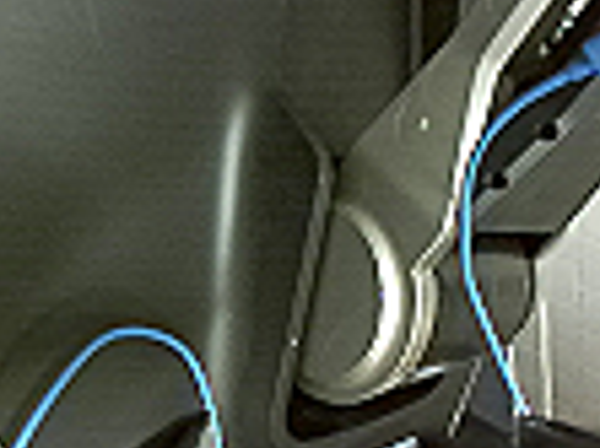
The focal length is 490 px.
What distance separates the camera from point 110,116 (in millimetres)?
232

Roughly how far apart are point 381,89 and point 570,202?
7.42 inches

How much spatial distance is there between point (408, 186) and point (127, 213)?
0.470ft

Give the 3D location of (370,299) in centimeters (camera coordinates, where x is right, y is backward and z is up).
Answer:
(3.7, -25.8, -4.0)

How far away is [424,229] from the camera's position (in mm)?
245

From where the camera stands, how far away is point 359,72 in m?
0.403

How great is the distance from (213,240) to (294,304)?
60 mm

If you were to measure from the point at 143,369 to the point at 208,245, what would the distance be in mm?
77

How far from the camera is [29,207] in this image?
21.0 cm

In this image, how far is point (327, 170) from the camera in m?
0.270

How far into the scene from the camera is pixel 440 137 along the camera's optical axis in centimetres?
24.6

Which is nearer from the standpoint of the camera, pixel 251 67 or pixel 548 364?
pixel 251 67

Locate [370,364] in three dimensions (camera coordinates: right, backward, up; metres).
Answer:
(0.037, -0.260, -0.075)

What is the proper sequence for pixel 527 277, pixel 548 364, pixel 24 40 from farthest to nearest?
pixel 548 364 → pixel 527 277 → pixel 24 40

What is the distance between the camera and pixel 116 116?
23.4 cm

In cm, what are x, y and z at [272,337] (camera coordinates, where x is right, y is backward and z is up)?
(-1.6, -28.4, -6.7)

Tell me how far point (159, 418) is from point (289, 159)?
167mm

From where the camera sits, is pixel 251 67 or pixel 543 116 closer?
pixel 543 116

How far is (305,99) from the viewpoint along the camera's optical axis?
361mm

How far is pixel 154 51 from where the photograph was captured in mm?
244

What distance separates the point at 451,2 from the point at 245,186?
0.286 metres

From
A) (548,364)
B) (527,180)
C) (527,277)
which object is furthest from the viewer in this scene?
(548,364)
